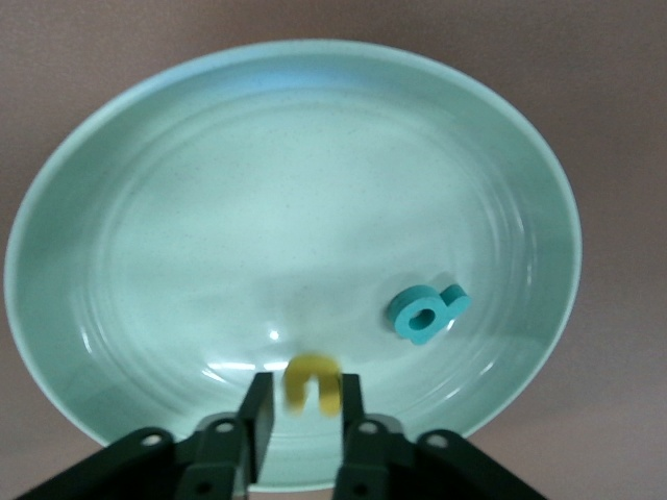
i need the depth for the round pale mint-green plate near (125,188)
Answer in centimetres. 12.7 centimetres
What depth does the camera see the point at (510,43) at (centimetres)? 12.7 centimetres
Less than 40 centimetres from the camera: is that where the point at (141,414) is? yes
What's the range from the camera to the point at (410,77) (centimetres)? 11.0 centimetres
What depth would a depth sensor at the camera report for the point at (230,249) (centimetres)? 14.8 centimetres
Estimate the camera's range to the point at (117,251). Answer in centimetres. 14.0 centimetres
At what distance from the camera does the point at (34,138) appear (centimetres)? 12.3 centimetres
